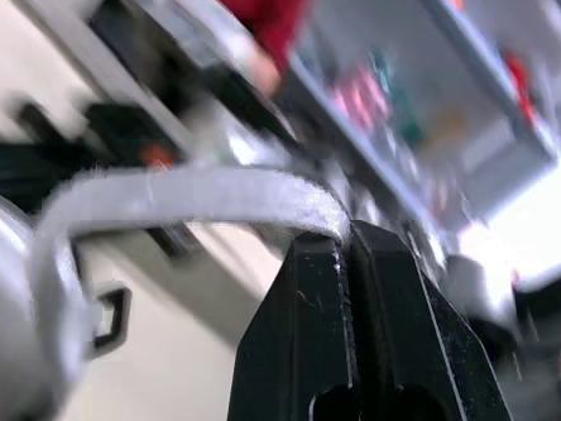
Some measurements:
Operator: What's the depth to point (x=56, y=269)? Reply in plain English.
Robot: From the lens, point (x=56, y=269) is about 8.5 centimeters away.
Operator: Tell me which of point (x=224, y=77) and point (x=551, y=297) sits nearer to the lens. Reply in plain English.
Robot: Of point (x=224, y=77) and point (x=551, y=297), the camera is closer to point (x=224, y=77).
Operator: Check which of point (x=445, y=334) and point (x=150, y=276) is farther from the camera. Reply in plain English.
Robot: When point (x=445, y=334) and point (x=150, y=276) are compared by camera distance, the farther is point (x=150, y=276).
Operator: What distance is point (x=317, y=262) from the camera at? Reply in plain English.
Robot: The distance between the lens and point (x=317, y=262) is 7.3 centimeters.
